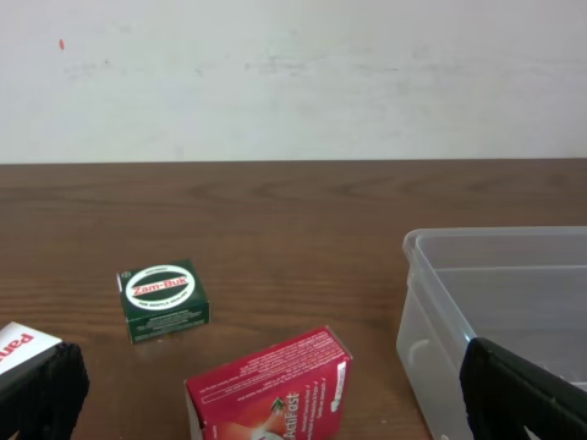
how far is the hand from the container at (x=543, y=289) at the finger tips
0.296 meters.
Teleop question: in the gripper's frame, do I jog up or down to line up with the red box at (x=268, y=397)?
Down.
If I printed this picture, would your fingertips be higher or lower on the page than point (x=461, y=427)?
Higher.
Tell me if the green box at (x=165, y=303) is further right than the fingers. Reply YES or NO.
NO.
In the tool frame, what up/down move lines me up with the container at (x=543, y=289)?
Down by 0.107 meters.
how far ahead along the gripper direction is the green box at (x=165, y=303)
0.180 meters.
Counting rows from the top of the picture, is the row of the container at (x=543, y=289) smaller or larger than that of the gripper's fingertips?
Smaller.
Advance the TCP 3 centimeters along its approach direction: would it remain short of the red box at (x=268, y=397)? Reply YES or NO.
YES.
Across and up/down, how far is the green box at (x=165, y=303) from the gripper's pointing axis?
Left by 0.078 meters, down by 0.123 meters.
